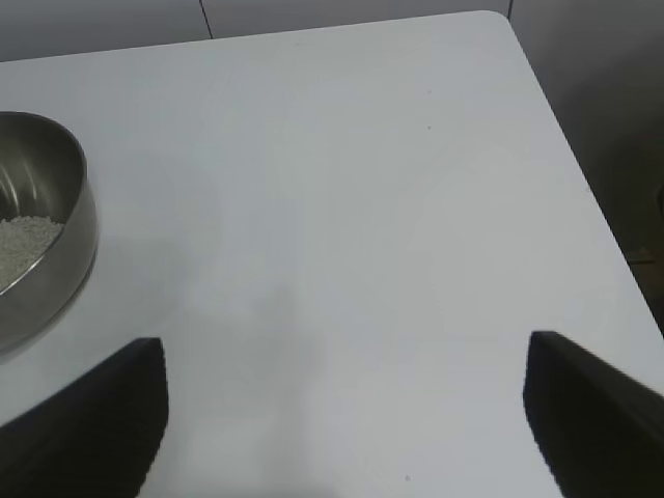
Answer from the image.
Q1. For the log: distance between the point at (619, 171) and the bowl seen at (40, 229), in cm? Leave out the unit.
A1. 90.9

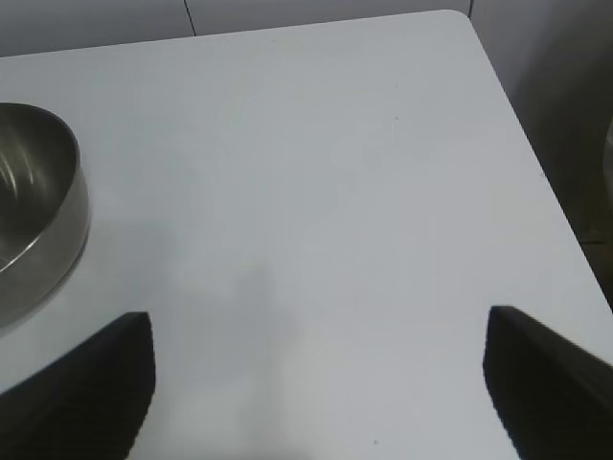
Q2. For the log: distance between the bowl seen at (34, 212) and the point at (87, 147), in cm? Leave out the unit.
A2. 9.5

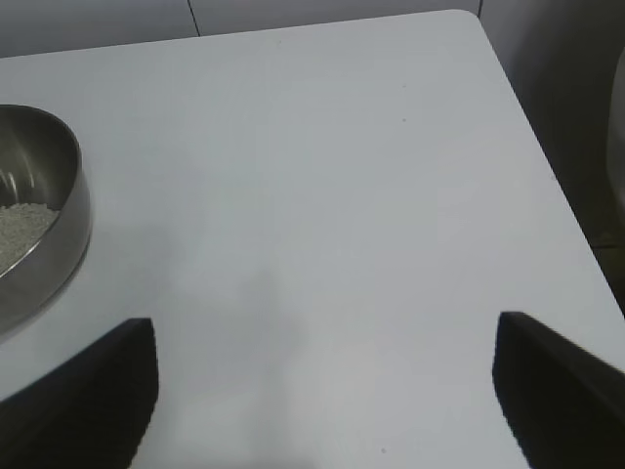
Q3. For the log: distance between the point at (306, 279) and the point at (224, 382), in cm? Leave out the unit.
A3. 9.8

